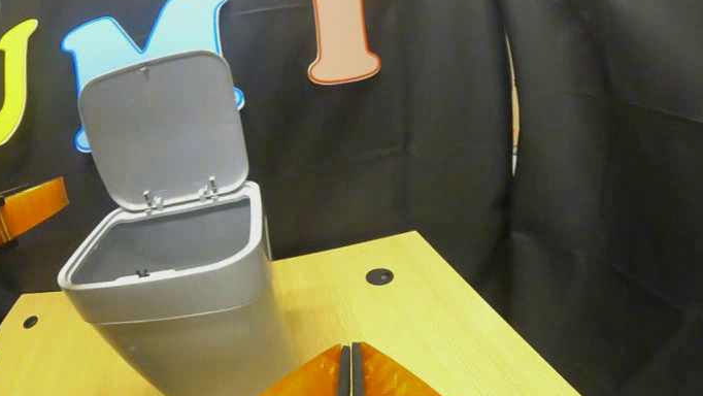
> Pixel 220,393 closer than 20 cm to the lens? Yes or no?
No.
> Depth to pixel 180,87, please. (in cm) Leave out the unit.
29.5
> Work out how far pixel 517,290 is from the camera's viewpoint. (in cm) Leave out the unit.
65.3
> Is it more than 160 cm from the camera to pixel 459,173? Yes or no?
No.
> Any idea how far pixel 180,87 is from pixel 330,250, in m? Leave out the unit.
0.501
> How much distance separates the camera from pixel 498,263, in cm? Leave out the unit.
72.9
